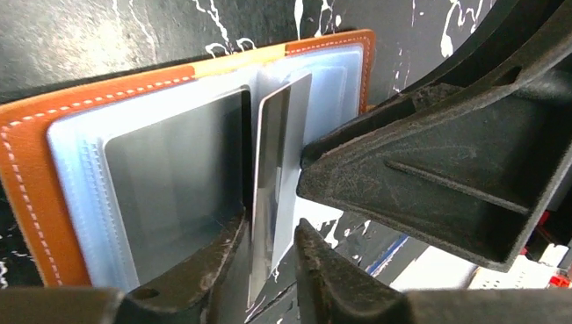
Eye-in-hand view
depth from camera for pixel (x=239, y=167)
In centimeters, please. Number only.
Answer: 14.5
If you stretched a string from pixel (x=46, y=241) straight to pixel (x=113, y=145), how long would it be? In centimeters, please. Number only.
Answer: 3.2
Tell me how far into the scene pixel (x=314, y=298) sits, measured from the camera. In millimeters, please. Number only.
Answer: 71
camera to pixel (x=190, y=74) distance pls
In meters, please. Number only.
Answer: 0.118
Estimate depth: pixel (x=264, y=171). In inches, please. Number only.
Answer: 5.9
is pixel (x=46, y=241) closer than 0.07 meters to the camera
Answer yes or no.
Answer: no
